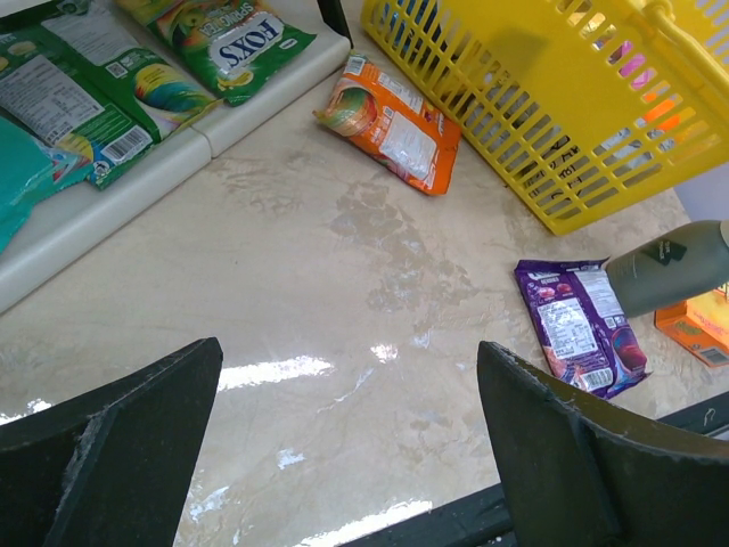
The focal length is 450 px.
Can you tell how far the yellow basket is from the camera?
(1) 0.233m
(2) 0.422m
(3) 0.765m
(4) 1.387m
(2) 0.422m
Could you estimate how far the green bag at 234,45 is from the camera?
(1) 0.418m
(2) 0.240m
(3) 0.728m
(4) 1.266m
(1) 0.418m
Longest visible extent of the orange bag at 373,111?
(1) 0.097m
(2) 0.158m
(2) 0.158m
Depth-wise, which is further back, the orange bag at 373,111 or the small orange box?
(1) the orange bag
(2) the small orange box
(2) the small orange box
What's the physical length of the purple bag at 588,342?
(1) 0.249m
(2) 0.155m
(2) 0.155m
